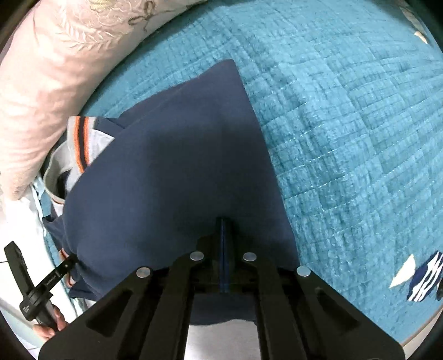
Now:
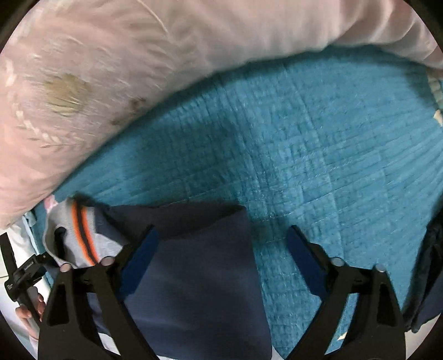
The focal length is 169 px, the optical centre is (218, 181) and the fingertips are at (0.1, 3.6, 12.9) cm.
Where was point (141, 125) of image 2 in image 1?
[150, 49]
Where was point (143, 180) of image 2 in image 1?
[147, 82]
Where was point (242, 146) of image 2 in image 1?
[228, 33]
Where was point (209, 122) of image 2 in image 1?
[203, 31]
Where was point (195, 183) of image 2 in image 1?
[191, 69]
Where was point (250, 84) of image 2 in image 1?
[232, 7]
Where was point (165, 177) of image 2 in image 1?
[166, 73]
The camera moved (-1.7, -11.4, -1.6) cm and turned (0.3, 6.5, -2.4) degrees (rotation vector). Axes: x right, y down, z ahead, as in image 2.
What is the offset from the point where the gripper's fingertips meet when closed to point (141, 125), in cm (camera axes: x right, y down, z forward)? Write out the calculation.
Same point in image 1: (150, 49)
Lens distortion: too large to triangulate
Depth ≈ 16.3 cm
Right of the camera ≈ -8.4 cm
Down from the camera ≈ -6.2 cm
Offset = (right, down, depth) − fingertips = (-8.4, -6.2, 16.3) − (0.1, 3.6, 12.9) = (-8.5, -9.8, 3.4) cm
Between the fingers? no
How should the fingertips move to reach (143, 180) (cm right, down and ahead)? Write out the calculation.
Same point in image 1: (147, 82)
Lens distortion: too large to triangulate
Depth ≈ 16.4 cm
Right of the camera ≈ -7.8 cm
Down from the camera ≈ -0.1 cm
Offset = (right, down, depth) − fingertips = (-7.8, -0.1, 16.4) − (0.1, 3.6, 12.9) = (-7.9, -3.7, 3.5) cm
Between the fingers? no
